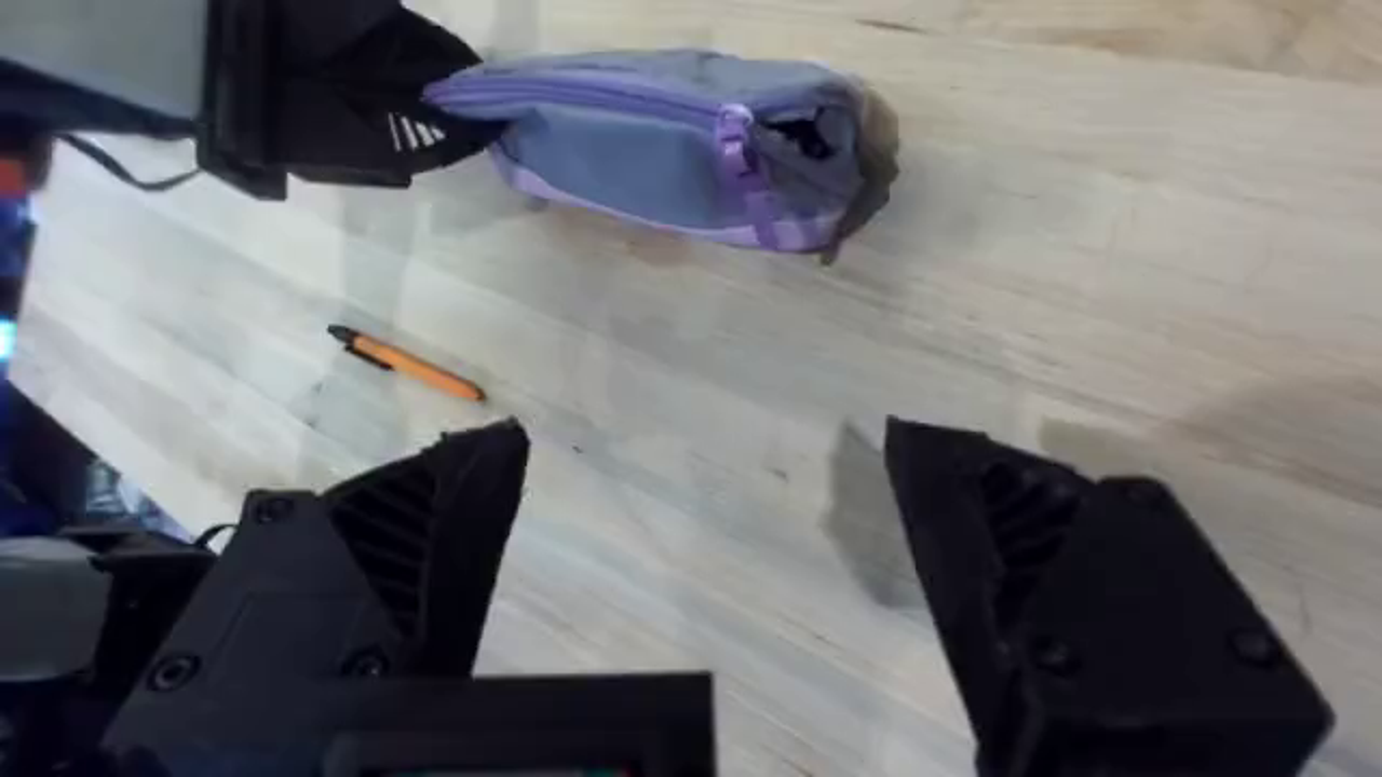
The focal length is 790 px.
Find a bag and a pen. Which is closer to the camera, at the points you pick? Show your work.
Bag: at (648, 132), depth ≈ 31.1 cm
Pen: at (404, 365), depth ≈ 49.5 cm
Depths: 31.1 < 49.5
Closer: bag
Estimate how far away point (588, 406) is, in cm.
43.2
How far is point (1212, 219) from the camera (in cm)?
29.2
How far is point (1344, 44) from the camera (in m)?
0.275
